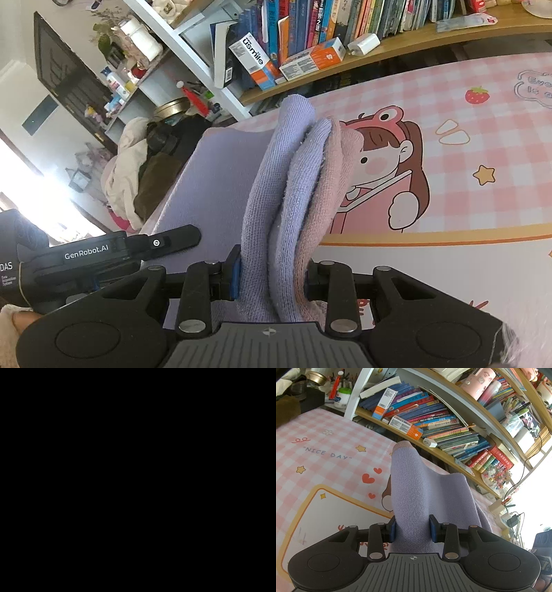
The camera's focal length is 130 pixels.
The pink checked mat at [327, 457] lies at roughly 10.9 inches from the camera.
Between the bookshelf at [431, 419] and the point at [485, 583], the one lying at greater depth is the bookshelf at [431, 419].
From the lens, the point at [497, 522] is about 19.7 inches away.
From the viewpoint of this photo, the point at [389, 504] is 11.4 inches away.
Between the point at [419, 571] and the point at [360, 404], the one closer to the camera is the point at [419, 571].
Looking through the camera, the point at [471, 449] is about 23.1 inches away.
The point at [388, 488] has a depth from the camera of 12.7 inches.
